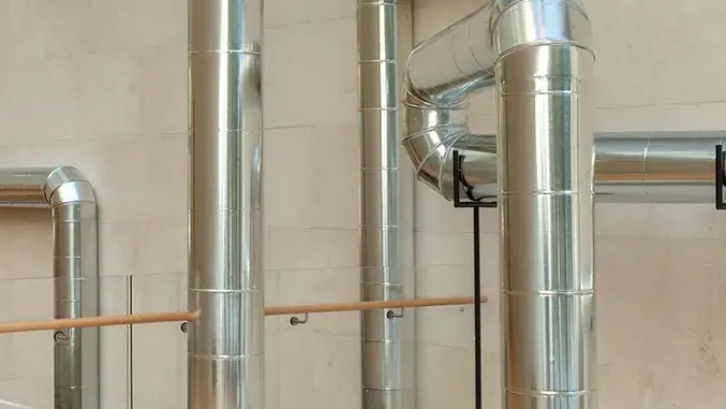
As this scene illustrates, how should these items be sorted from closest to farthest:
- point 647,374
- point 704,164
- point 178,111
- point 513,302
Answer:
point 513,302, point 704,164, point 647,374, point 178,111

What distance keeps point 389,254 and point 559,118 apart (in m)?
2.57

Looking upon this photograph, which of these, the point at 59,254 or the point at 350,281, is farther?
the point at 59,254

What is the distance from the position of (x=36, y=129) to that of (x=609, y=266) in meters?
4.47

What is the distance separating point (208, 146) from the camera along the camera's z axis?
4603mm

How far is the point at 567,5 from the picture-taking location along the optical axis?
3.60 metres

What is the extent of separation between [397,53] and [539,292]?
2714 mm

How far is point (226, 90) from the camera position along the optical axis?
4.60m

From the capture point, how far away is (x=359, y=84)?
6051mm

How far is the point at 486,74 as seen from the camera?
4670 millimetres

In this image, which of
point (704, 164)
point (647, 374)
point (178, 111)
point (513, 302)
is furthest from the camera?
point (178, 111)

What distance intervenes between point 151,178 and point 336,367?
2315 mm

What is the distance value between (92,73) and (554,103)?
4.96 m

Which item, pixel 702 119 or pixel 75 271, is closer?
pixel 702 119

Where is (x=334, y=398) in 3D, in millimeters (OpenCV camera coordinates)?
(-127, 858, 5644)

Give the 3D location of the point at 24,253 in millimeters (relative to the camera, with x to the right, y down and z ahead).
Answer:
(-2215, 324, 8427)

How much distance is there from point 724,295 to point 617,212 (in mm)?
600

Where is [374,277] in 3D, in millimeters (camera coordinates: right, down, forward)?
(55, 334, 5850)

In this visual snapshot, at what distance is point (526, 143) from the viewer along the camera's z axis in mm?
3499

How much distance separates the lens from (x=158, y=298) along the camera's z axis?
5.04m

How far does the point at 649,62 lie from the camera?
16.8 ft

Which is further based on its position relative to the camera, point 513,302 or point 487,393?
point 487,393

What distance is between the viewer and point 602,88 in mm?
5270
